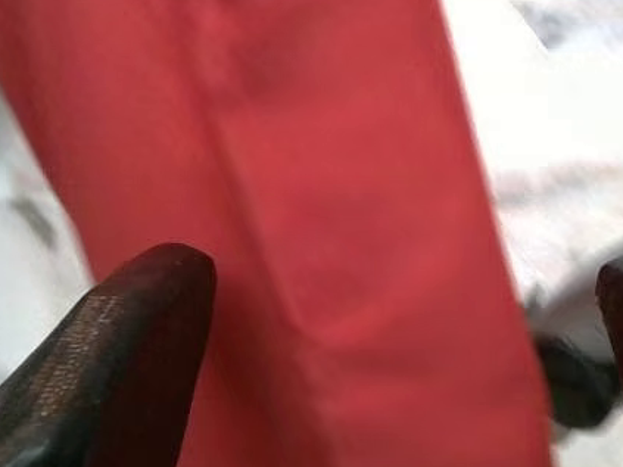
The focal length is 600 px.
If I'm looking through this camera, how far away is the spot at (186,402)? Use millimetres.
The camera is 91 mm from the spot at (186,402).
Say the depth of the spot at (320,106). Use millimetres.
Close to 99 mm.
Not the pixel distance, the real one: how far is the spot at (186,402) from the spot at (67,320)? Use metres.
About 0.026 m, straight-line.
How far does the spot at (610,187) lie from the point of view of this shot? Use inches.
That's 32.3 in.
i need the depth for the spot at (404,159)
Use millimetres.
I'd estimate 99 mm.
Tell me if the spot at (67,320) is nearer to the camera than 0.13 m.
Yes.
